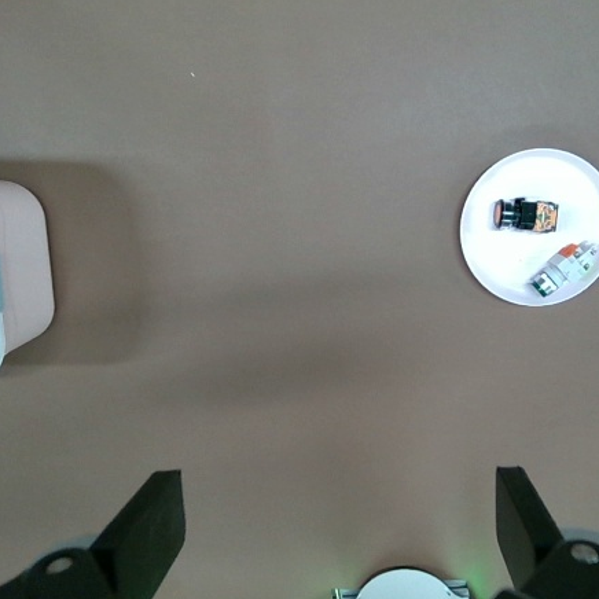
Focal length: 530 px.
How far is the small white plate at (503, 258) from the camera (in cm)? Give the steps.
Actual size ≈ 18.4 cm
Edge pixels: (539, 149), (539, 305)
Apparent size = 305 - 149 = 156 px
Depth = focal length · actual size / apparent size = 530 · 18.4 / 156 = 62.5 cm
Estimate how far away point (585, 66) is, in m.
0.60
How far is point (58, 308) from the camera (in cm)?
67.5
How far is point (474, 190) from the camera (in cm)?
61.9
